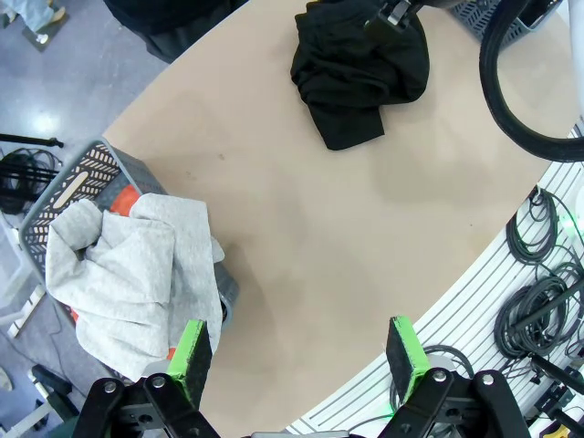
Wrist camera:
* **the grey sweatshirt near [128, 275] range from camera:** 327 millimeters
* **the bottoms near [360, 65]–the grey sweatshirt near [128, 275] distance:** 419 millimeters
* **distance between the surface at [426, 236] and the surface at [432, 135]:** 165 millimeters
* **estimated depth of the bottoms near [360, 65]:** 443 millimeters
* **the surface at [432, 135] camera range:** 492 millimeters
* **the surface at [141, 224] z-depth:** 358 millimeters
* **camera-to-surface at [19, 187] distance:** 1371 millimeters
